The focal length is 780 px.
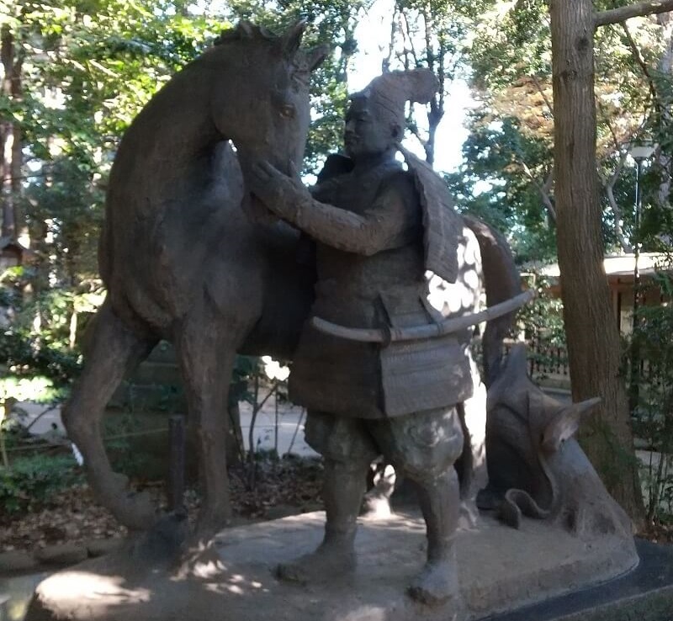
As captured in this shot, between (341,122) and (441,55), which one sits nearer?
(341,122)

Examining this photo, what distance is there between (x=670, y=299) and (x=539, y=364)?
10.7 feet

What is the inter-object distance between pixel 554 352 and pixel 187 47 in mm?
5006

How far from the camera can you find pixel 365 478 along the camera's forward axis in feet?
8.55

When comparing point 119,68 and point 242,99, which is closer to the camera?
point 242,99

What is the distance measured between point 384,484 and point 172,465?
3.07ft

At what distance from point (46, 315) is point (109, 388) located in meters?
5.26

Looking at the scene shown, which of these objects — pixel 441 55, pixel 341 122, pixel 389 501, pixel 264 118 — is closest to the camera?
pixel 264 118

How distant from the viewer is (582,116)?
4.88 m

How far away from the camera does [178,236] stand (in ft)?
7.82

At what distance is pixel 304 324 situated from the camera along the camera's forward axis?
2.60 meters

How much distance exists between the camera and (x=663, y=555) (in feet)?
10.5

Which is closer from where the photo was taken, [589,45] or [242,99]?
[242,99]

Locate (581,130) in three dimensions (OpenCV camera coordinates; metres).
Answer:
(1.53, -1.13, 4.89)

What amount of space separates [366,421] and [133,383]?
4076 mm

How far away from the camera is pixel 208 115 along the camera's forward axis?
90.7 inches

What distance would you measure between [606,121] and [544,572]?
555 cm

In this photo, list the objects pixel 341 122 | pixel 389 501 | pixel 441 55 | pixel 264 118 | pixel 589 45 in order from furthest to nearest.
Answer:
1. pixel 441 55
2. pixel 341 122
3. pixel 589 45
4. pixel 389 501
5. pixel 264 118

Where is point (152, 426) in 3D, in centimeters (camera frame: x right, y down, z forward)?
(-143, 90, 609)

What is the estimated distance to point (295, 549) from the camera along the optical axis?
285cm

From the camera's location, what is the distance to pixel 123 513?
2.54 metres

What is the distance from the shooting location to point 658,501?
5.34 meters

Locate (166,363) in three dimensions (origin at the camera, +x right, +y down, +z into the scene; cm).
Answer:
(-136, 42, 627)
